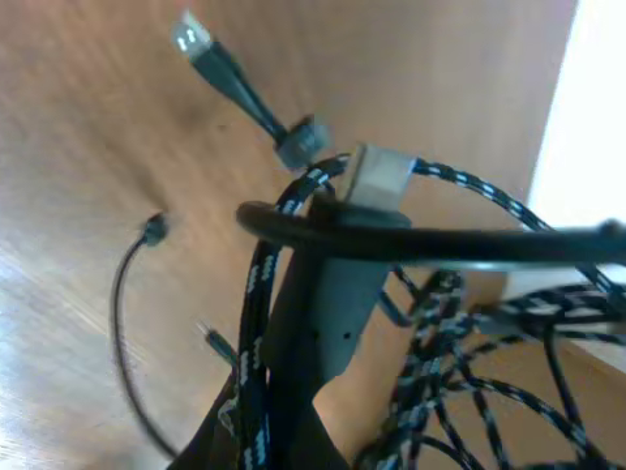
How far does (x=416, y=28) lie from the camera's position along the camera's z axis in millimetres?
337

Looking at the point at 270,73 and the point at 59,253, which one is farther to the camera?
the point at 270,73

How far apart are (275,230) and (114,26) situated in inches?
6.72

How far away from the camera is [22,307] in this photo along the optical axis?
0.22m

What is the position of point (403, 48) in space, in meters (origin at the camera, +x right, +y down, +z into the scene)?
(0.070, -0.146, 0.338)

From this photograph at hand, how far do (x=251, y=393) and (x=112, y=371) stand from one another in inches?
10.66

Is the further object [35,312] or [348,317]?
[35,312]

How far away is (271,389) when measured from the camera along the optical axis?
0.254ft

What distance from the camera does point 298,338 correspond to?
77 millimetres

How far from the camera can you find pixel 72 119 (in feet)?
0.64

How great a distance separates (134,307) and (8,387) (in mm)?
87

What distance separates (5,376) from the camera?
23.8 centimetres

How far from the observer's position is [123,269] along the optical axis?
25.9cm

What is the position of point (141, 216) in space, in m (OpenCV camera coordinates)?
(-0.104, -0.011, 0.248)

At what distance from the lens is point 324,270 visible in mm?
75

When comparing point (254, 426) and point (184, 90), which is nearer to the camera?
point (254, 426)
